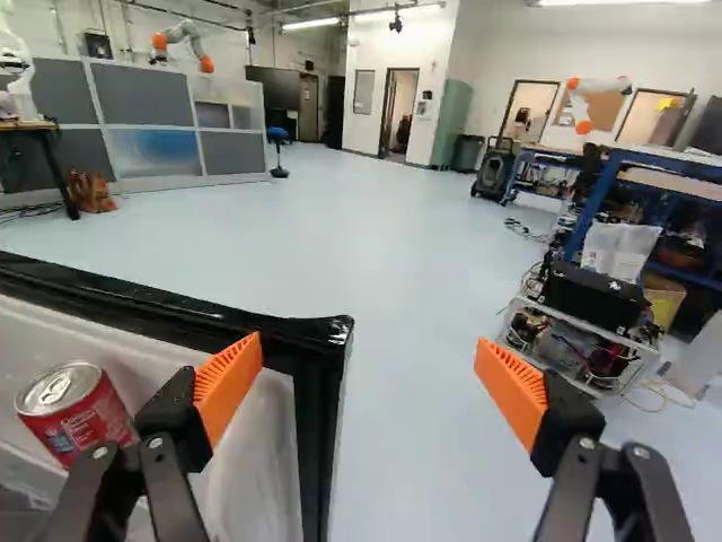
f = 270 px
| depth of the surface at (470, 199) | 4.31 meters |
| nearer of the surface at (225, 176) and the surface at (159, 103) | The surface at (159, 103) |
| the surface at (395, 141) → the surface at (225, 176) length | 4.70 meters |
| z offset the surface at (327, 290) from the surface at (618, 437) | 0.64 meters |
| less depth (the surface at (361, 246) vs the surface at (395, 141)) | The surface at (361, 246) |
